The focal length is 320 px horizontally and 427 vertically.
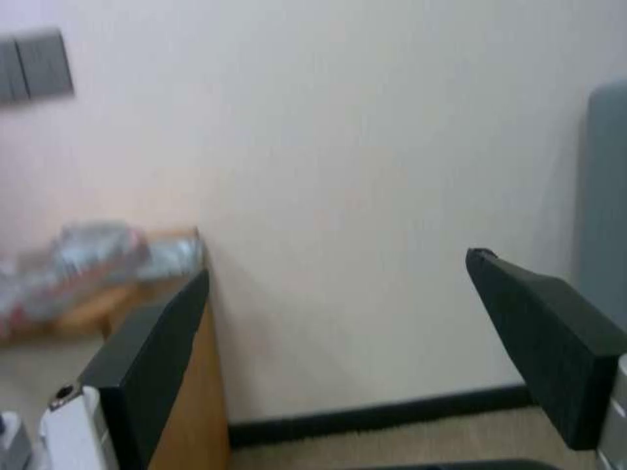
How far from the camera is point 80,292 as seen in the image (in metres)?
0.381

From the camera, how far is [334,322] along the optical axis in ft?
2.419

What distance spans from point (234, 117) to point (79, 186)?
35.5cm

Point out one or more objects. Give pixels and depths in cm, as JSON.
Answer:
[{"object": "bag", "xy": [97, 261], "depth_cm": 43.0}]

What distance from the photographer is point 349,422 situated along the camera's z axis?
78.8 cm

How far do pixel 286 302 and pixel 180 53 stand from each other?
17.62 inches

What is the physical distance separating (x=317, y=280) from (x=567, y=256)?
568mm

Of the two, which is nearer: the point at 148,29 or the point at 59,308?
the point at 59,308

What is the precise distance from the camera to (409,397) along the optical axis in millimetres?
782

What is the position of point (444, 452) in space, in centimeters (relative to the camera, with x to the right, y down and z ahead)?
(29.8, 37.2, 72.6)

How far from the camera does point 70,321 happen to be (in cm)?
35.8

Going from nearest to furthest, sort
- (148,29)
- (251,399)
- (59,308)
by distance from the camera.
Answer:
(59,308) → (148,29) → (251,399)

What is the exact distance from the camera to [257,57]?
0.623 meters

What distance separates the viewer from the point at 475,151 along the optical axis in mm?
663

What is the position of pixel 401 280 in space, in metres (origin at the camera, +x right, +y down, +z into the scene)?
(0.195, 0.073, 0.719)

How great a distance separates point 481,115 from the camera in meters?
0.648

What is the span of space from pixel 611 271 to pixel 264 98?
71.5 cm

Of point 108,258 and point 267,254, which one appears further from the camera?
point 267,254
